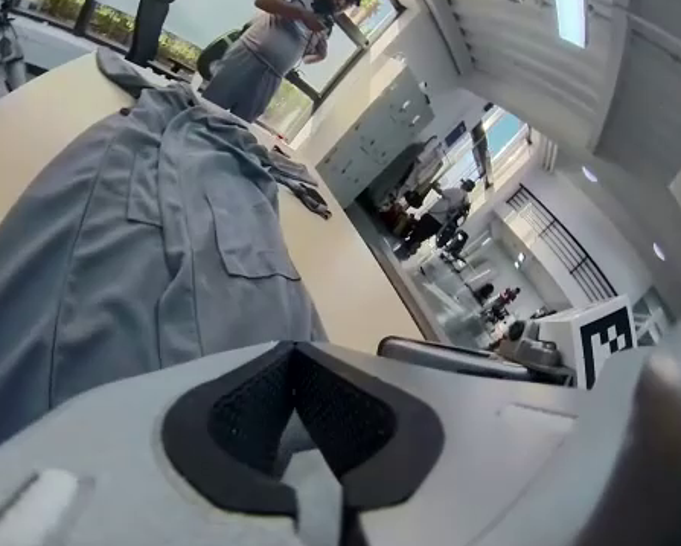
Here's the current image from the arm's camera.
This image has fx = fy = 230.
How far would I have to move to get from the spot at pixel <147, 113> to the spot at pixel <168, 121> in a straight line (millimetres)? Tell me briefly.
Roughly 60 millimeters in a straight line.

At which pixel can you see a robe, and how far away, in millimetres? Write "missing" for anything that's not in the picture.
<136, 258>, 185 millimeters

